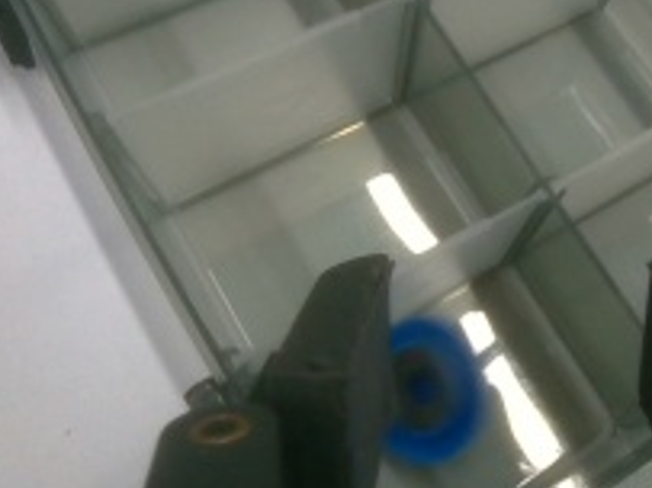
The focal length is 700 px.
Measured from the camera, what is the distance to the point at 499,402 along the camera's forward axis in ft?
0.494

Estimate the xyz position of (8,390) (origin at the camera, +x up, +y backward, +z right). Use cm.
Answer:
(-3.0, -15.6, -6.4)

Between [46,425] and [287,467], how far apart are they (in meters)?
0.099

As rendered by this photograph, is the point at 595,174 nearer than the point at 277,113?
Yes

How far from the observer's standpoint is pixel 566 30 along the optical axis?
0.591ft

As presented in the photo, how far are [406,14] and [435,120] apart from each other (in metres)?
0.030

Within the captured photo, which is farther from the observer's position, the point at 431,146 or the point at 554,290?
the point at 431,146

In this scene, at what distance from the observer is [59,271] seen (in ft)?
0.538

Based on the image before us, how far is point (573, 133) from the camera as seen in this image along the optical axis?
172mm

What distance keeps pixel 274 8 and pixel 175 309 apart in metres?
0.081

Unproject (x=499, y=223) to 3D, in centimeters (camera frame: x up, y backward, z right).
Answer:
(0.4, -12.3, 3.1)

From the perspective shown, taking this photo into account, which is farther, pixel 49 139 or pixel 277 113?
pixel 49 139

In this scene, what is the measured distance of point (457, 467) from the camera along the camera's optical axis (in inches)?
5.78

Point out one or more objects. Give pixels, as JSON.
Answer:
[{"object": "small blue ring", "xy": [431, 396]}]

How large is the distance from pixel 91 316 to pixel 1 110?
5.5cm

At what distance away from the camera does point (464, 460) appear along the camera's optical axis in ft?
0.483

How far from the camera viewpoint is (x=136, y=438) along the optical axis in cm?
15.2

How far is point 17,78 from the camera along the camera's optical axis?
0.180 m
